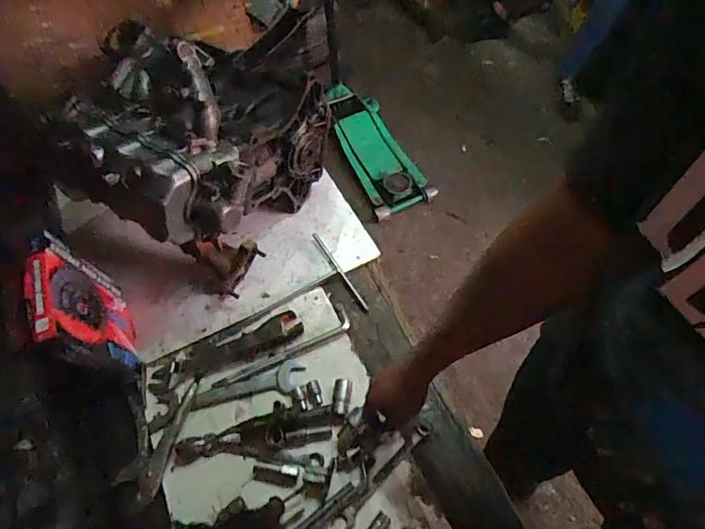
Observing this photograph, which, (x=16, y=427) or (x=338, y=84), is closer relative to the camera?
(x=16, y=427)

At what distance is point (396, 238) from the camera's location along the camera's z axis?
5.488 feet

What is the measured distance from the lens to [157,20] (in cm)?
102.6

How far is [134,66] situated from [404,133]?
1.46 meters

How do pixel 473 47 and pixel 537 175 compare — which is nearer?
pixel 537 175

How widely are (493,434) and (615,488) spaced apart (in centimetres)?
31.4

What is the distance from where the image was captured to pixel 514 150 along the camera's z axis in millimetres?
1960

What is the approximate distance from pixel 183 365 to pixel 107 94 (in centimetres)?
45.2

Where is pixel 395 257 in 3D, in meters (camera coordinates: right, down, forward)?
(0.150, -0.026, 1.633)

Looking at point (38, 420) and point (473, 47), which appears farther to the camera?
point (473, 47)

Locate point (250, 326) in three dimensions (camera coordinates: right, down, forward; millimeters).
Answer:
(-184, 111, 840)

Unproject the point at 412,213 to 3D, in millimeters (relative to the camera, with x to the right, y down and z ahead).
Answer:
(224, -190, 1730)

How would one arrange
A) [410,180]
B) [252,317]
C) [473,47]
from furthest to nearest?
[473,47] > [410,180] > [252,317]

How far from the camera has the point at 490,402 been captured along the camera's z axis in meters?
0.73

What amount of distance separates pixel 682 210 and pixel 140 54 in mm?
744

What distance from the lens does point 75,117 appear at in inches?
27.56

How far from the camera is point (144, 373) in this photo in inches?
31.65

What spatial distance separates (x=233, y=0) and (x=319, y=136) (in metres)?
0.45

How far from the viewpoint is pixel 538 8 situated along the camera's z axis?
224.9 centimetres

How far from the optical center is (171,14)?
1.00 meters

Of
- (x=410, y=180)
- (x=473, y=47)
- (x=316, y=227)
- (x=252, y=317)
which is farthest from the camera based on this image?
(x=473, y=47)

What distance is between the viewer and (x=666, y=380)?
0.29m

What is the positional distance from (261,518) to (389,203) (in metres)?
1.25
